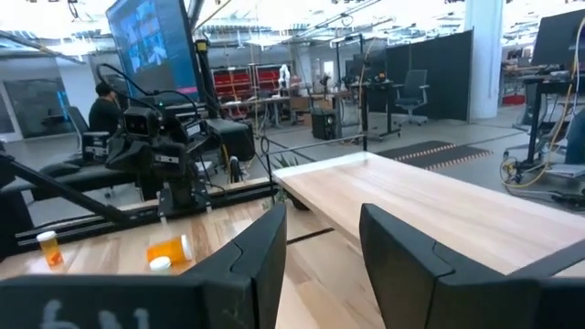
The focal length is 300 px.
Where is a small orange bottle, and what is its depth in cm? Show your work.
Position in the image: (174, 249)
Opposite edges: (165, 241), (172, 263)
Size in pixels = √((172 - 165)² + (263 - 241)²) = 23 px
Actual size ≈ 4.1 cm
Depth = focal length · actual size / size in pixels = 300 · 4.1 / 23 = 53.5 cm
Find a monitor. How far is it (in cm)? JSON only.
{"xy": [149, 22], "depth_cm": 101.8}
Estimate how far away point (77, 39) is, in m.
4.239
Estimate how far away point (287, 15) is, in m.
5.222
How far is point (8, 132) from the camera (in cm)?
412.0
